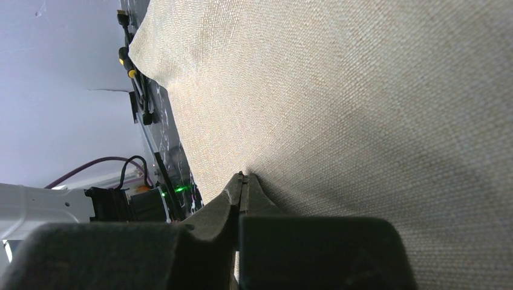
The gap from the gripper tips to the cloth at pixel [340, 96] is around 8.4 centimeters.
